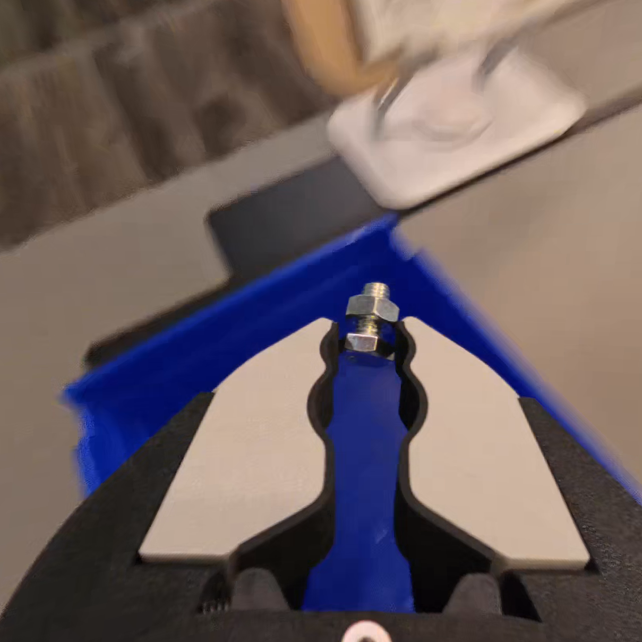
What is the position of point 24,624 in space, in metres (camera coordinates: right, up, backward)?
(-0.037, -0.039, -0.057)

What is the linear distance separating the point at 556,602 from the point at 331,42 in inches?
12.19

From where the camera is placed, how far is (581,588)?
53 mm

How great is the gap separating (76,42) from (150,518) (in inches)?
114.34

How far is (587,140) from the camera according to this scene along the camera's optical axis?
1.352ft

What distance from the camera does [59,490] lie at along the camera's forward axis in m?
0.330

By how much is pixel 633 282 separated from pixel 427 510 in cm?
35.9

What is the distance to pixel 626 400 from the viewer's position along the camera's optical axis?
0.279 metres

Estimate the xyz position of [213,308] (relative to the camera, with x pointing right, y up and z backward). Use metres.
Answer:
(-0.059, 0.005, -0.260)

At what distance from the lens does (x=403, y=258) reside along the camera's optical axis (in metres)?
0.269

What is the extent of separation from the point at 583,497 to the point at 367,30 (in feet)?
0.975

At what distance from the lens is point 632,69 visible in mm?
452

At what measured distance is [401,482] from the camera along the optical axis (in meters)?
0.072

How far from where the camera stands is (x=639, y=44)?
18.57 inches

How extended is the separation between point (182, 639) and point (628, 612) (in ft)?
0.187

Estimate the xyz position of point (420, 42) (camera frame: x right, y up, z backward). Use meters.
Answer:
(0.068, 0.180, -0.288)

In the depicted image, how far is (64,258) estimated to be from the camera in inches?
18.03
